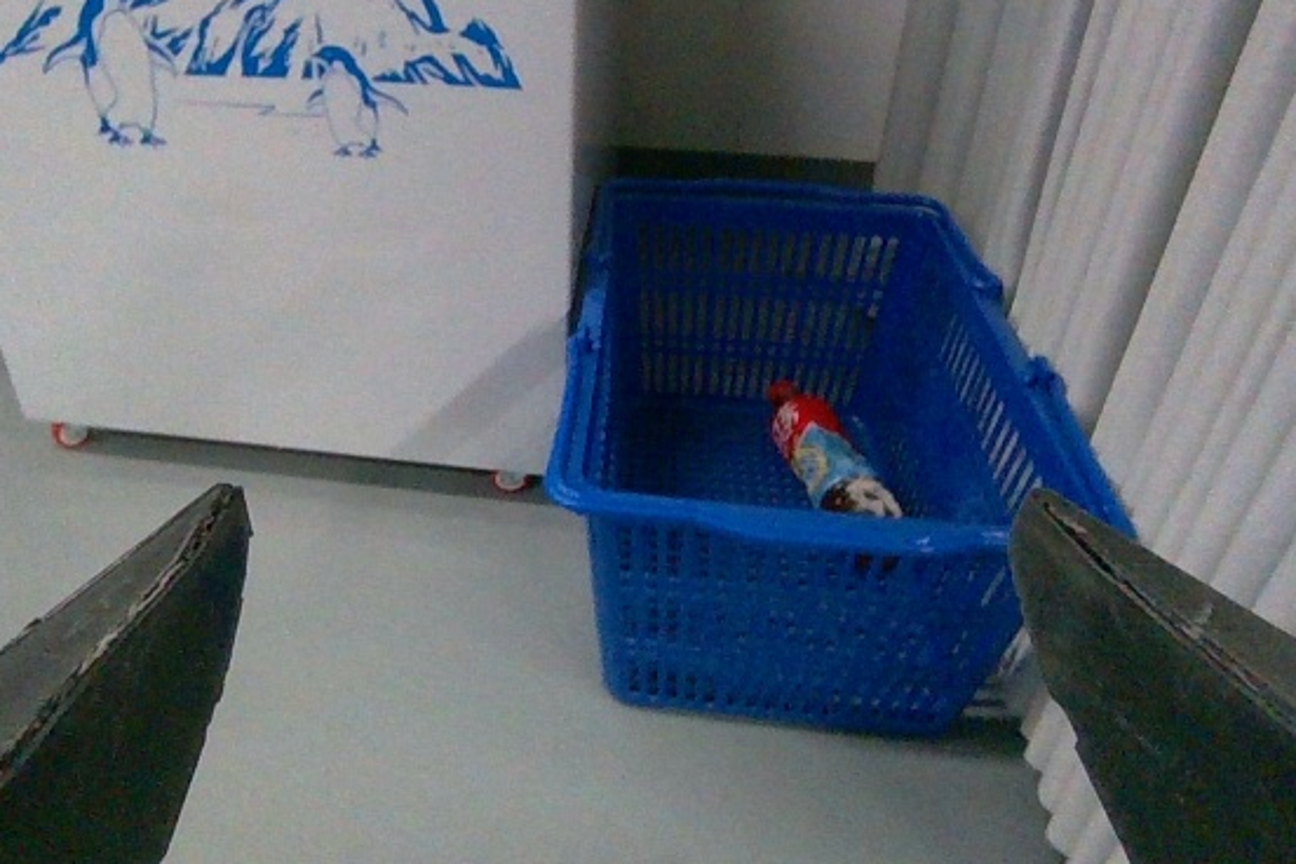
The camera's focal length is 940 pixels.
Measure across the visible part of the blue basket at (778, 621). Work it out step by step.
Physical size ≈ 32.8 cm
Edge pixels: (558, 431), (1111, 487)
Size in the image = sqrt((1111 - 558)^2 + (487 - 431)^2) = 556 px
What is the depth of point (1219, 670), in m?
0.073
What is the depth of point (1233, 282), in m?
0.463
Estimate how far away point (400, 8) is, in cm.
63.1
